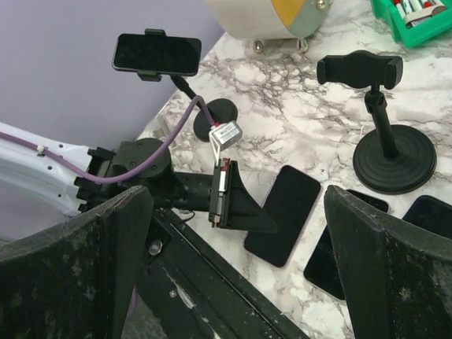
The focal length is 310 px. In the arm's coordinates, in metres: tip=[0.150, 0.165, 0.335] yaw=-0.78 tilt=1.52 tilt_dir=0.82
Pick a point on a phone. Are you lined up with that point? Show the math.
Phone: at (294, 193)
Spot straight below the gripper: (368, 305)
Error right in the image ≈ -0.075 m
Error up in the image ≈ 0.173 m
Image right, in the arm's axes = (cos(yaw), sin(yaw)) = (cos(-0.78), sin(-0.78)) = (0.711, -0.703)
Image up, in the arm's axes = (-sin(yaw), cos(yaw)) = (0.703, 0.711)
Move = error right × image right + error up × image up = -0.075 × (0.711, -0.703) + 0.173 × (0.703, 0.711) = (0.068, 0.176) m
Target = tip + move = (0.150, 0.165) + (0.068, 0.176) = (0.218, 0.341) m
Distance to move = √(0.068² + 0.176²) = 0.189 m
Lined up (within 0.02 m)? 0.189 ≥ 0.02, so no
